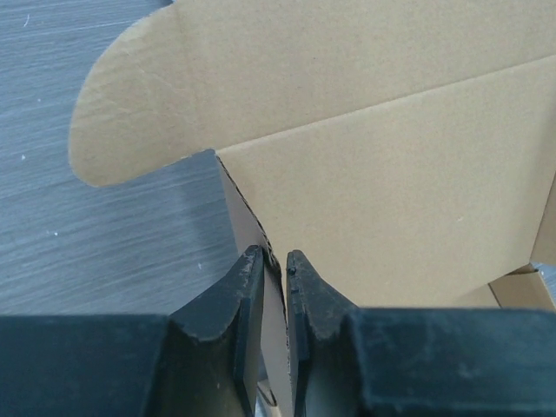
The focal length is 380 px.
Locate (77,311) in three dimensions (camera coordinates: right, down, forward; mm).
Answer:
(-161, 83, 299)

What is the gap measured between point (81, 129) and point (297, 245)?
11.3cm

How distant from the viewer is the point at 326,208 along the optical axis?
7.61 inches

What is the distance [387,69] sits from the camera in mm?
168

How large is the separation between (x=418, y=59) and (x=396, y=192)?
0.069 m

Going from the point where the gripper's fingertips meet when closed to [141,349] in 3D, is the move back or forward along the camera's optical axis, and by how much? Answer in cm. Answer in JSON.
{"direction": "back", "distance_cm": 11.6}

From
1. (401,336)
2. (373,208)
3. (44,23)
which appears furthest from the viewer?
(44,23)

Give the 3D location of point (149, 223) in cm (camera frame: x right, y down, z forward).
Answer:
(-11.1, 1.3, 32.6)

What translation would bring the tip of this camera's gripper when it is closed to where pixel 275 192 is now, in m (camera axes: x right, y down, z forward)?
(0.001, -0.026, 0.029)

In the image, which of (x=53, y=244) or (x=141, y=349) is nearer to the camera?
(x=141, y=349)

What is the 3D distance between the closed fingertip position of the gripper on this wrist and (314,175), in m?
0.051

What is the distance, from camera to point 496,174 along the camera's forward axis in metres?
0.231

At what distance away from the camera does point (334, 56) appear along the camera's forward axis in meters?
0.155

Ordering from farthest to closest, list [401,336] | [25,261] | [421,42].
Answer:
[25,261], [421,42], [401,336]

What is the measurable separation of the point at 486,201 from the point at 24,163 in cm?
35.7

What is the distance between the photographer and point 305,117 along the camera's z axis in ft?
0.538

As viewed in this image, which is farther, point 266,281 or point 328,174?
point 328,174

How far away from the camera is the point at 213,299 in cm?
9.2

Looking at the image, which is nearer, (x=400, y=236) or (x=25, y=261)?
(x=400, y=236)

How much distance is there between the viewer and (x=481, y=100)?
0.199 m

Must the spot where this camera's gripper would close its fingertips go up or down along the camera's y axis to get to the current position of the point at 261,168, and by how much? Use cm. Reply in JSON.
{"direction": "up", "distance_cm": 3.7}

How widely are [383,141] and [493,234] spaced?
0.422 ft

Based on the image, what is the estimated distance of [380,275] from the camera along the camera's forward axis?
9.22 inches

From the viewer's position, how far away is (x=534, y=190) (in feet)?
0.824

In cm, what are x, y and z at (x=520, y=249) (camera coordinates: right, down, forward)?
(18.1, 3.1, 27.7)

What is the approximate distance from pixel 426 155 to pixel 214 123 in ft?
0.383
